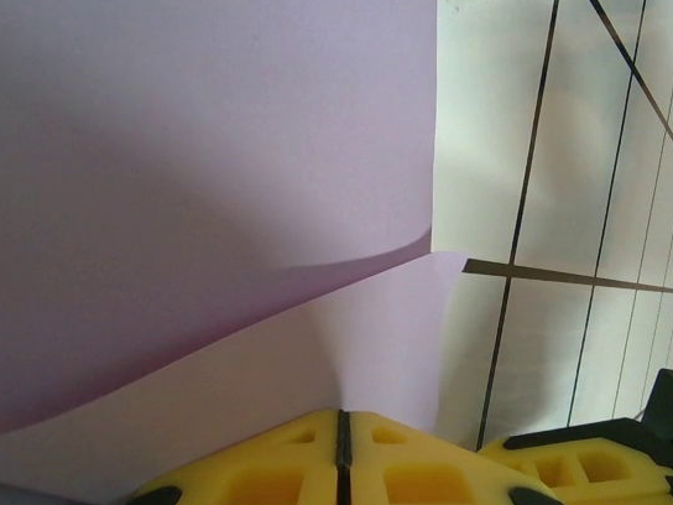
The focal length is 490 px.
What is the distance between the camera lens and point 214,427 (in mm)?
77

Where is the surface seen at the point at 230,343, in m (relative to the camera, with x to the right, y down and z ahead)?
(-0.017, 0.014, 0.077)

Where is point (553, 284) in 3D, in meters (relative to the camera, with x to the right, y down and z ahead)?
(0.083, 0.012, 0.187)

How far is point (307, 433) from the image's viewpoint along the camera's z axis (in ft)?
0.267

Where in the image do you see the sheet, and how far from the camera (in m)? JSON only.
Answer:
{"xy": [191, 141], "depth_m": 0.068}

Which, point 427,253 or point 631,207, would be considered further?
point 631,207

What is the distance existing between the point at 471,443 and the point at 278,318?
0.099 m

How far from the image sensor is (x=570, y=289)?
205 millimetres

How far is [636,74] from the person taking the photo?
0.762 ft

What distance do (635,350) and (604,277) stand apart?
12.5cm

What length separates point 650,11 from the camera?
233 millimetres

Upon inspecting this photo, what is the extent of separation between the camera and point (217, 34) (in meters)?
0.068

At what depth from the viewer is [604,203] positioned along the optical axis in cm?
22.2

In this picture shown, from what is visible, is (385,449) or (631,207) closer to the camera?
(385,449)

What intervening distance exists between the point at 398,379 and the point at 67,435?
7.3 cm

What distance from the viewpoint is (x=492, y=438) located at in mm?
165

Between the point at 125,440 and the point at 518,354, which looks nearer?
the point at 125,440

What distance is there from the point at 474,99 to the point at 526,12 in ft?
0.123
